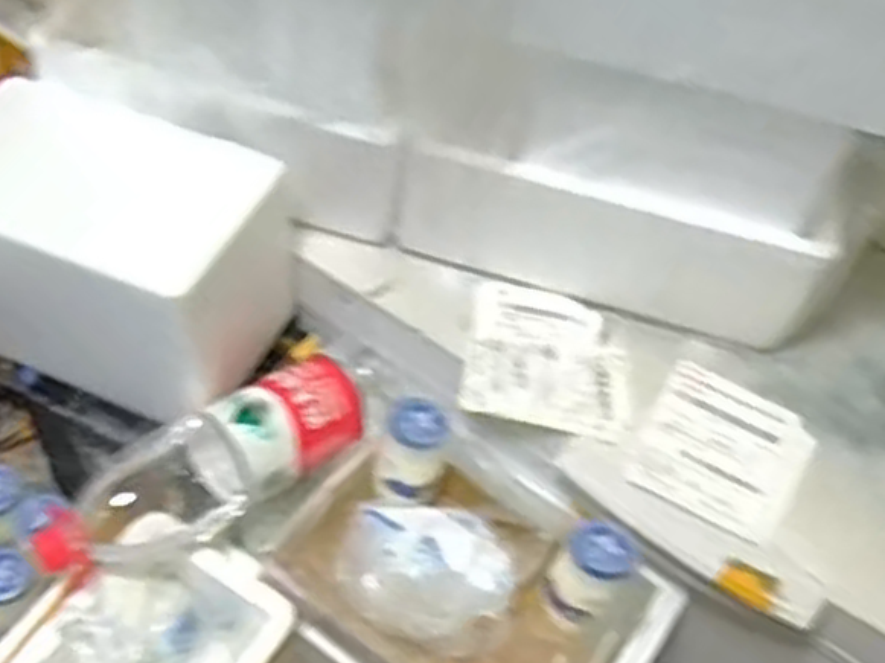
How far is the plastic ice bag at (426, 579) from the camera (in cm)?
82.9
